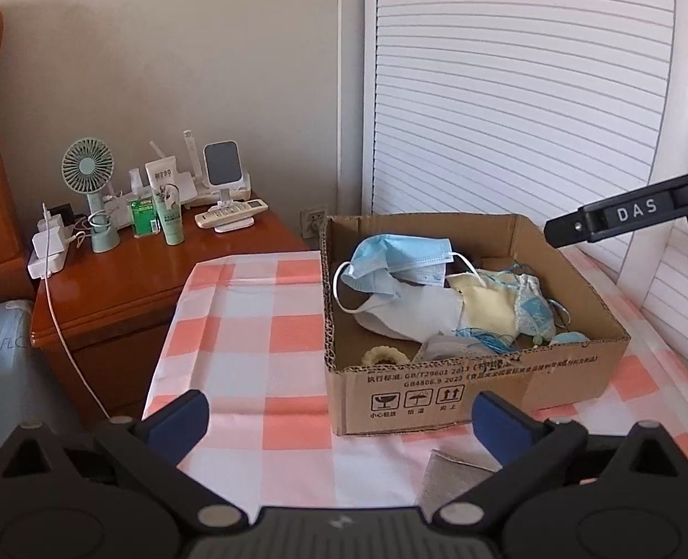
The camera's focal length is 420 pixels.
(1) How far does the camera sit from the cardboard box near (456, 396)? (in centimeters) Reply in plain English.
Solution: The cardboard box near (456, 396) appears at a camera distance of 28.7 cm.
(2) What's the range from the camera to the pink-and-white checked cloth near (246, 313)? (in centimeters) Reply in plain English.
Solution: The range from the camera to the pink-and-white checked cloth near (246, 313) is 43.8 cm.
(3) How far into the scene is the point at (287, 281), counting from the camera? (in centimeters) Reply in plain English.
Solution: In this image, the depth of the point at (287, 281) is roughly 48.7 cm.
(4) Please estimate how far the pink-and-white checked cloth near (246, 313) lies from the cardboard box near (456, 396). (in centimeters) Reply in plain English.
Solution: The vector from the pink-and-white checked cloth near (246, 313) to the cardboard box near (456, 396) has a length of 24.6 cm.
